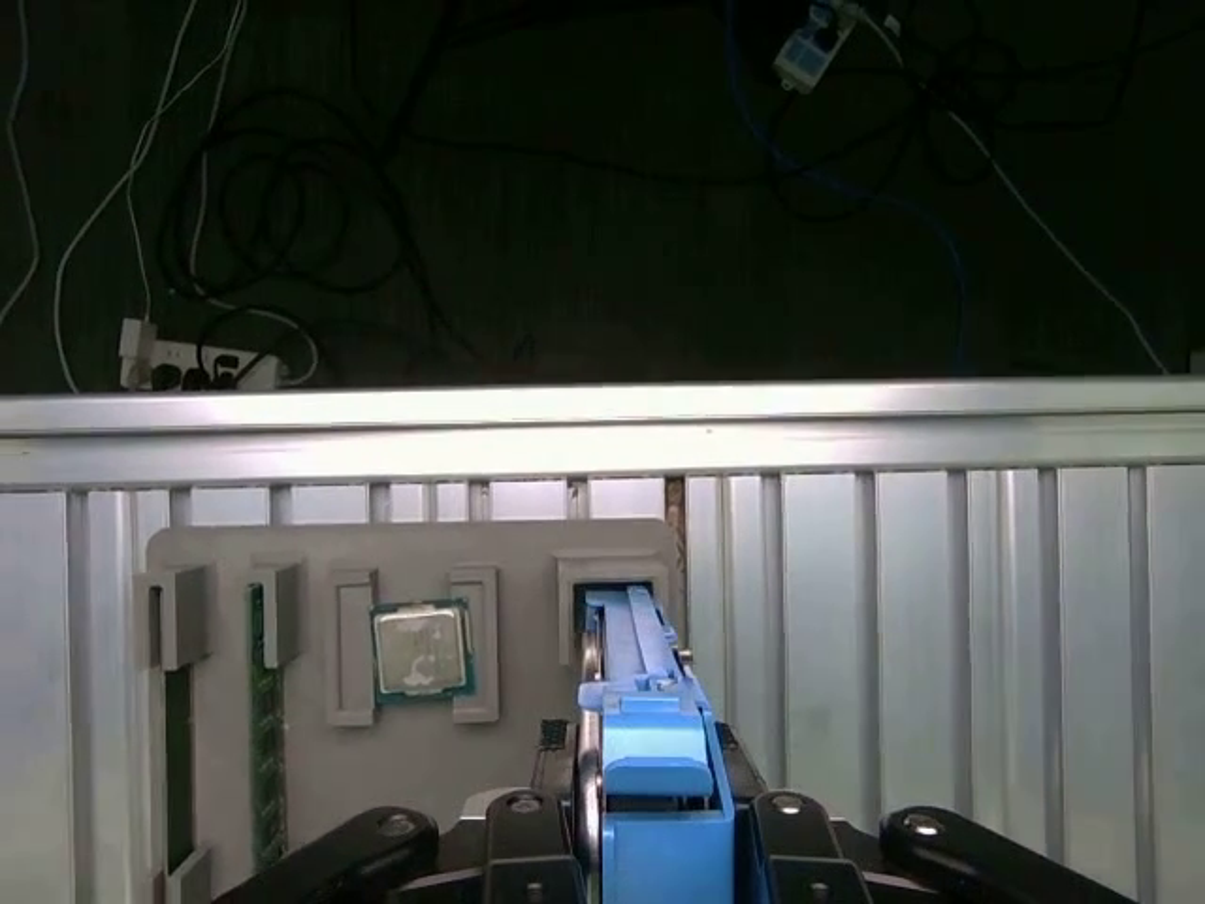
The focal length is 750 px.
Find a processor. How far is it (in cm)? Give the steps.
Pixel: (420, 652)
Opposite edges: (374, 653), (470, 646)
Size in pixels = sqrt((470 - 374)**2 + (653 - 646)**2) = 96 px
Physical size ~ 3.6 cm
Distance = focal length * physical size / size in pixels = 750 * 3.6 / 96 = 28.1 cm
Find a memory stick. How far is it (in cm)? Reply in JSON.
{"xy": [266, 716], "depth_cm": 27.2}
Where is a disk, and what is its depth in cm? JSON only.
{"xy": [631, 641], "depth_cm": 19.7}
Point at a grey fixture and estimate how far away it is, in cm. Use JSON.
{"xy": [509, 565], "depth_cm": 29.4}
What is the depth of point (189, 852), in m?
0.28
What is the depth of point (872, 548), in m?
0.31
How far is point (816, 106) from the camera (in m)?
1.14
